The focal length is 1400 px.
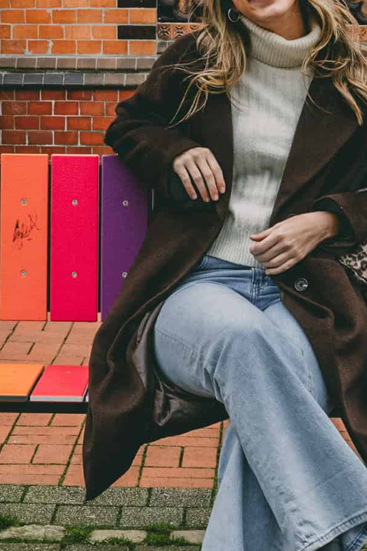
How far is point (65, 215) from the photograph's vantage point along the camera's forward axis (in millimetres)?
4009

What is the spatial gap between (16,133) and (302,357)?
219 inches

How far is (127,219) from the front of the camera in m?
4.01

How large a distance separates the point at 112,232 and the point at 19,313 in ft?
1.16

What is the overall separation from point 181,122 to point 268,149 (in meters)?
0.25

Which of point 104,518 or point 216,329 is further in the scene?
point 104,518

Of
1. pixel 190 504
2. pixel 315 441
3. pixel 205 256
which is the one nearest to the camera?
pixel 315 441

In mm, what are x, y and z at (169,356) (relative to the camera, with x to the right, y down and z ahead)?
(-33, 196, 3412)

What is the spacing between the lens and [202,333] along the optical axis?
130 inches

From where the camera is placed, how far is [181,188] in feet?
12.1

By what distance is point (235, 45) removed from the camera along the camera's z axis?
3.82 m

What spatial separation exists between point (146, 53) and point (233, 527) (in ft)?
18.8

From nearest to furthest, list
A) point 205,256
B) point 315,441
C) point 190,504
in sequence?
1. point 315,441
2. point 205,256
3. point 190,504

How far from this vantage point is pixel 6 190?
3.98 m

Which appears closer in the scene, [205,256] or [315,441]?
[315,441]

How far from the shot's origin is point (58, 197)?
13.1 ft

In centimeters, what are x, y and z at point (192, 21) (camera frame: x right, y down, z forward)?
(6, -151, 843)

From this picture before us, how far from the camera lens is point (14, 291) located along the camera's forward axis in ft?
13.2

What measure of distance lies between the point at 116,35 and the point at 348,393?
5.49 meters

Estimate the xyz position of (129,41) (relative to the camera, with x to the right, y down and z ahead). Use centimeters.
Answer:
(-32, -140, 848)

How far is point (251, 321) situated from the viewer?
323cm

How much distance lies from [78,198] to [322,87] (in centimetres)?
76
